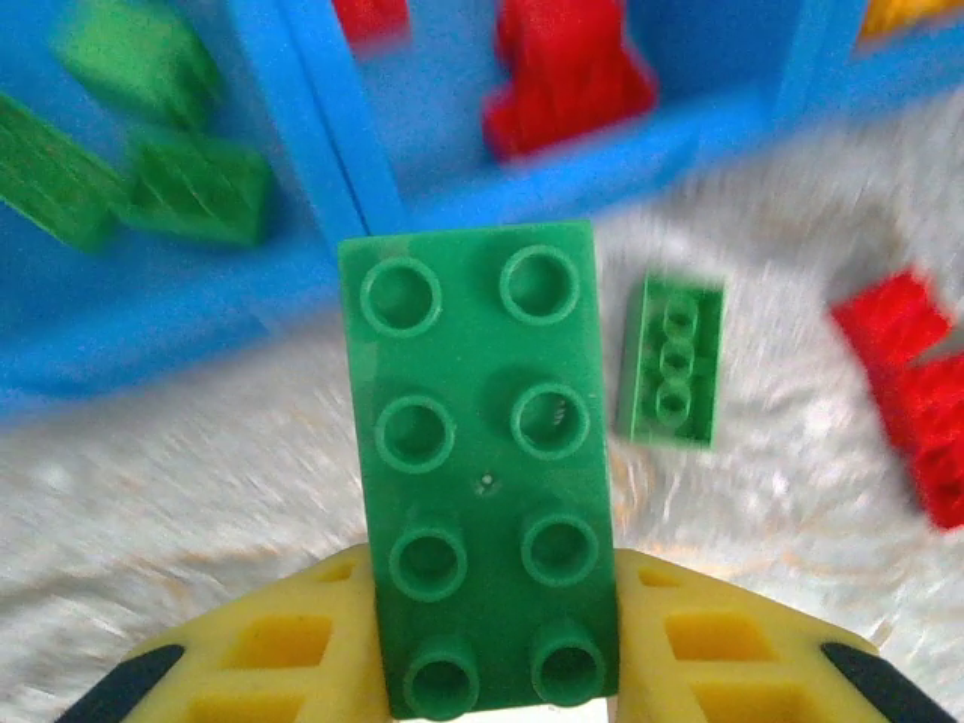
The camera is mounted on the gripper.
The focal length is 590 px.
Input: Suppose something hits the green brick seen at 473,324 on the side opposite the green lego seen at 671,354. Does the green brick seen at 473,324 move left or right in the image?
Output: right
Input: When swapping the green lego seen at 671,354 and the green brick seen at 473,324, which object travels toward the right of the frame: the green brick seen at 473,324 or the green lego seen at 671,354?
Output: the green brick
